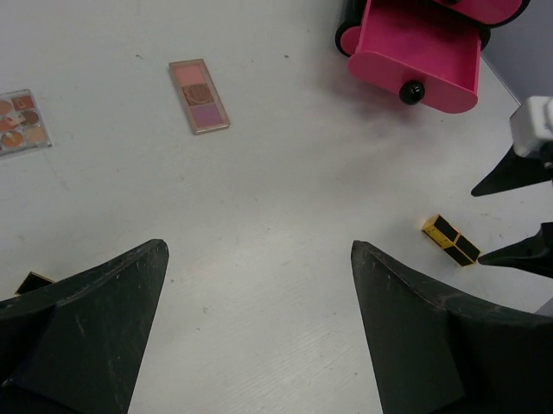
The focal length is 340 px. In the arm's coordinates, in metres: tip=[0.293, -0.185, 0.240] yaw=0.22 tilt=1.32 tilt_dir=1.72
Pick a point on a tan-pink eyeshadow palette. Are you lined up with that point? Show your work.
Tan-pink eyeshadow palette: at (22, 122)
Going straight down, the gripper lands at: (205, 313)
Error right in the picture ≈ -0.212 m
Error up in the picture ≈ 0.188 m
Picture right, in the arm's axes = (cos(yaw), sin(yaw)) = (cos(0.22), sin(0.22)) = (0.976, 0.218)
Picture up, in the arm's axes = (-sin(yaw), cos(yaw)) = (-0.218, 0.976)
Move = error right * picture right + error up * picture up = -0.212 * (0.976, 0.218) + 0.188 * (-0.218, 0.976) = (-0.248, 0.137) m
Goal = tip + move = (0.293, -0.185) + (-0.248, 0.137) = (0.045, -0.048) m
Length of the move = sqrt((-0.248)^2 + 0.137^2) = 0.283 m
Lined up (within 0.02 m)? 0.283 >= 0.02, so no
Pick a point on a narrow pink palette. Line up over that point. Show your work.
Narrow pink palette: at (198, 109)
Going straight down, the gripper lands at: (205, 313)
Error right in the picture ≈ -0.031 m
Error up in the picture ≈ 0.242 m
Picture right, in the arm's axes = (cos(yaw), sin(yaw)) = (cos(0.22), sin(0.22)) = (0.976, 0.218)
Picture up, in the arm's axes = (-sin(yaw), cos(yaw)) = (-0.218, 0.976)
Move = error right * picture right + error up * picture up = -0.031 * (0.976, 0.218) + 0.242 * (-0.218, 0.976) = (-0.083, 0.229) m
Goal = tip + move = (0.293, -0.185) + (-0.083, 0.229) = (0.210, 0.044) m
Length of the move = sqrt((-0.083)^2 + 0.229^2) = 0.244 m
Lined up already (within 0.02 m)? 0.244 >= 0.02, so no
